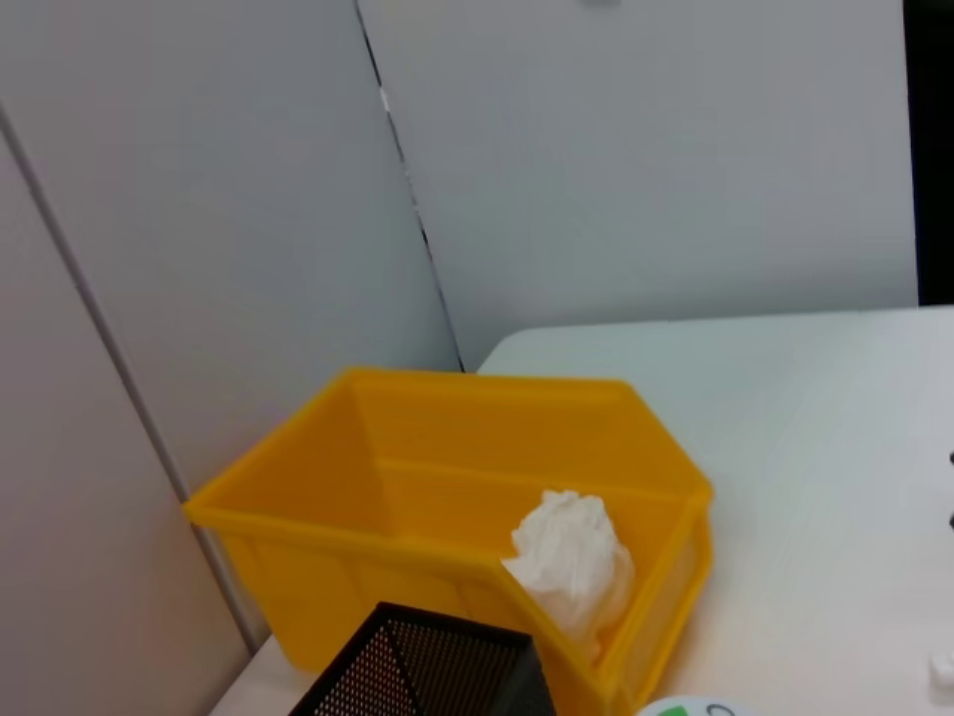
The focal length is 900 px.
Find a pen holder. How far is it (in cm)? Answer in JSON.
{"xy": [425, 673], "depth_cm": 36.7}
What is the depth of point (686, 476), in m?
0.444
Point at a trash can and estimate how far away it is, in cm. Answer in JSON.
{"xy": [449, 522], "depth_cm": 54.0}
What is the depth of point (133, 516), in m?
0.460
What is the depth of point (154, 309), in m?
0.479
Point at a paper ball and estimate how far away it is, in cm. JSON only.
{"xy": [570, 554], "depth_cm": 42.7}
